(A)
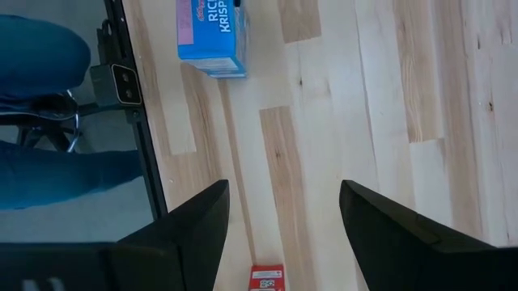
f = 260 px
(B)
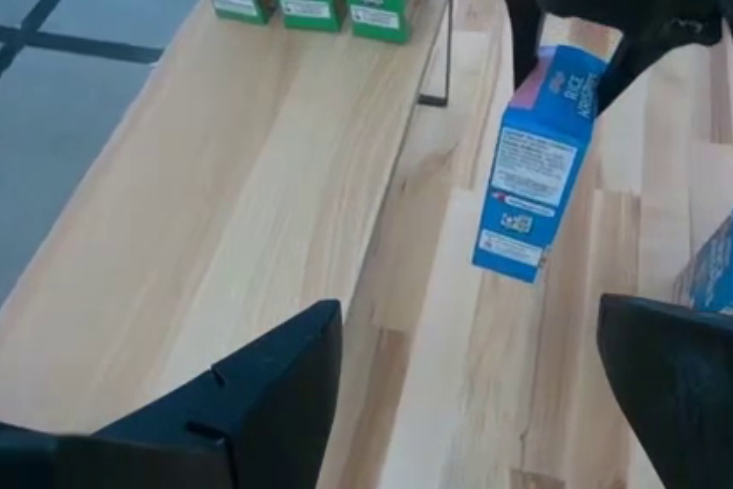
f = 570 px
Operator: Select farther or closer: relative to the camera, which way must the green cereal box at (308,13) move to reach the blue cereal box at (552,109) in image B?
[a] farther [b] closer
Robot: [b]
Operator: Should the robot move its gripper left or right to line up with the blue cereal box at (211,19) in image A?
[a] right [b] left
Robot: [b]
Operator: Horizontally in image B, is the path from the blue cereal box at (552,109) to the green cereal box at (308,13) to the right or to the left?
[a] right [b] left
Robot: [b]
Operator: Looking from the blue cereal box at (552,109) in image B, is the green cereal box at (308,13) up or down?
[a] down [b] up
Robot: [b]
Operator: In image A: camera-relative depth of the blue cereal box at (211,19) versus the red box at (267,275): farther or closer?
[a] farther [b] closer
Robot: [b]
